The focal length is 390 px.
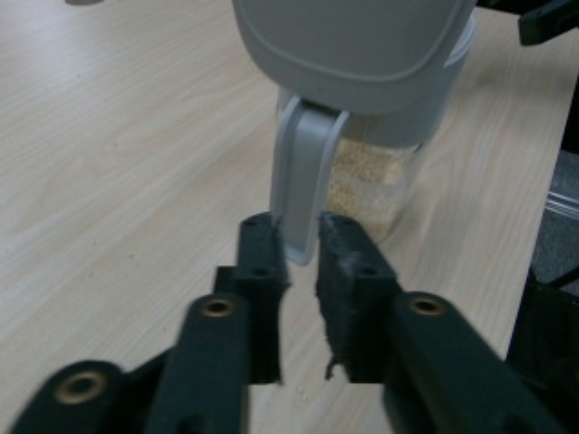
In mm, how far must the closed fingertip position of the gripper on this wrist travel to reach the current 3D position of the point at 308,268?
91

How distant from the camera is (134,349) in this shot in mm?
166

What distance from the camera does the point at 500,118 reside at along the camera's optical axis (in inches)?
12.37

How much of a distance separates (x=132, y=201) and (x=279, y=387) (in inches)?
5.32

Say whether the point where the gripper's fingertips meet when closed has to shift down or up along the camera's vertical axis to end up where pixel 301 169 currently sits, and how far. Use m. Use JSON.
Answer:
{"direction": "up", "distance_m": 0.026}

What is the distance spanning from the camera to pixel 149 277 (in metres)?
0.192

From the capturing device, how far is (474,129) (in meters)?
0.301

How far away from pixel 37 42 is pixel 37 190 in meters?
0.221

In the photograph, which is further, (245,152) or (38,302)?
(245,152)

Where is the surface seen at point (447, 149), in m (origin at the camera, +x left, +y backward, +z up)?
(-0.110, -0.281, 0.047)

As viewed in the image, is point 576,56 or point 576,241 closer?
point 576,56

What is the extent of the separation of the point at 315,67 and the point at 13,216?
0.622ft

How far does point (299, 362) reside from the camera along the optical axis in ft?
0.555

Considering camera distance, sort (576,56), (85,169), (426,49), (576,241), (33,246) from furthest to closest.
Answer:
(576,241), (576,56), (85,169), (33,246), (426,49)

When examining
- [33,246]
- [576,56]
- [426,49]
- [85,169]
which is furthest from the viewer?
[576,56]

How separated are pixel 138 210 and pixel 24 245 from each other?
61 millimetres

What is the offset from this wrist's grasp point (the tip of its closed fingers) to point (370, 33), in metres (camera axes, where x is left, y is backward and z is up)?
(-0.021, -0.005, 0.063)

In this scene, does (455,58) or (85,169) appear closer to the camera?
(455,58)

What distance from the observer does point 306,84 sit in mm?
136

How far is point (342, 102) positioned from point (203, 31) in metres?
0.315

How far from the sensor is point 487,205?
24.5 centimetres

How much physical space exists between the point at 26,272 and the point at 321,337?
0.148 meters

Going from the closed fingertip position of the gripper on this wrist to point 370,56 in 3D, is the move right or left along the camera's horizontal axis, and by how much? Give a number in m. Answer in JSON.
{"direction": "right", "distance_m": 0.022}

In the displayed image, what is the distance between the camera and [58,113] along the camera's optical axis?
281 millimetres

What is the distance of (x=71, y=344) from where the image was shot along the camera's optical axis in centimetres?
16.5

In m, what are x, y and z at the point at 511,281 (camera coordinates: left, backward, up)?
(-0.113, -0.207, -0.033)

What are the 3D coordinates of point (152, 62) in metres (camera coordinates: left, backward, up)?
(0.123, -0.344, 0.139)
